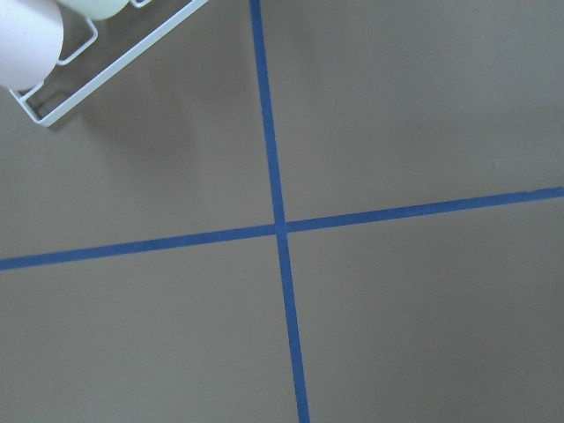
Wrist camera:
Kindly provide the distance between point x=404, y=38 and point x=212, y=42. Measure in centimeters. 18.3 centimeters.
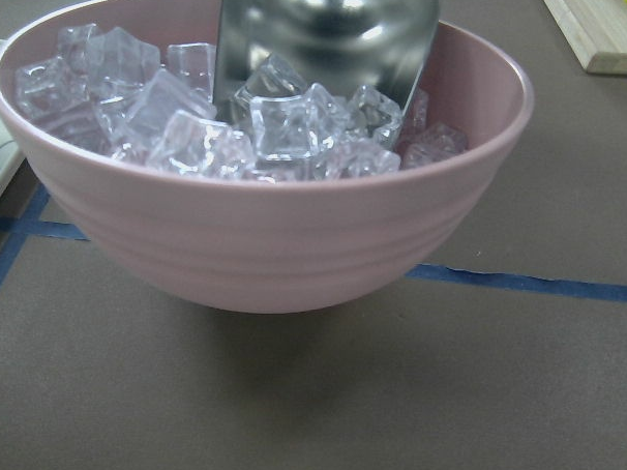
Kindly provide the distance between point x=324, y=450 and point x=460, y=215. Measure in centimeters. 11.1 centimeters.
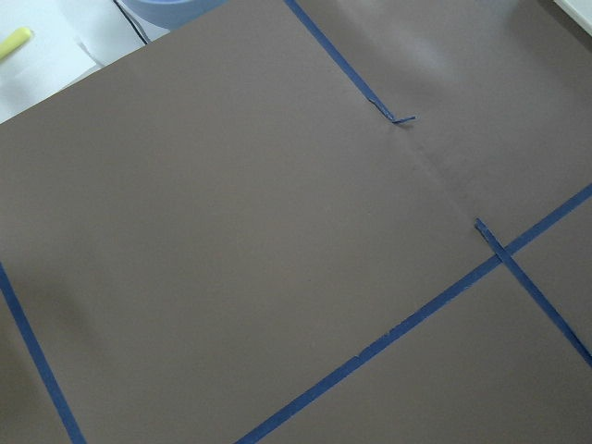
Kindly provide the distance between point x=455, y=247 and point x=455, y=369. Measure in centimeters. 11.0 centimeters.
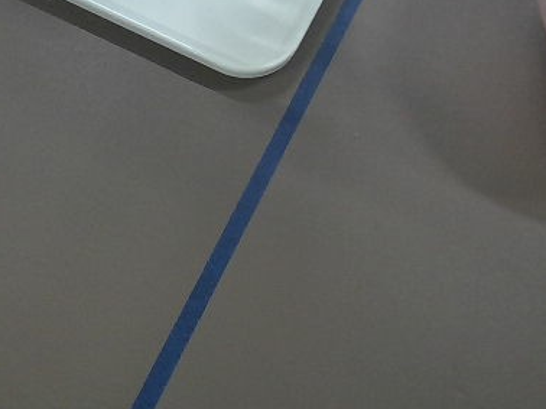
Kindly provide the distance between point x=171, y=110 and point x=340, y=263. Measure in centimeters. 12.4 centimeters.
